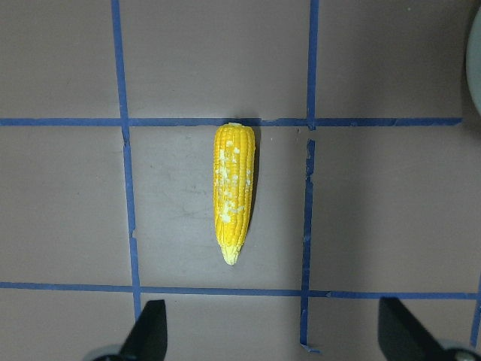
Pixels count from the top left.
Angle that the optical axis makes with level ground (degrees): 76
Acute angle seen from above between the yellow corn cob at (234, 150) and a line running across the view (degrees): 88
